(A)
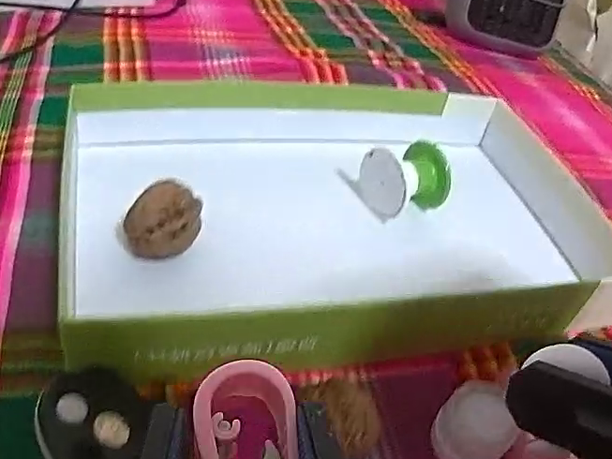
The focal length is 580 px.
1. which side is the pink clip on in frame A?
left
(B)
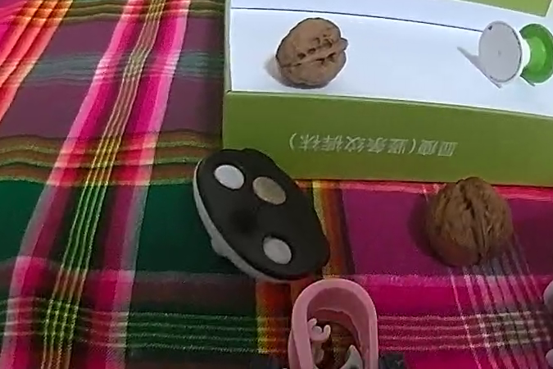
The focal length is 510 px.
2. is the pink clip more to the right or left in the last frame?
right
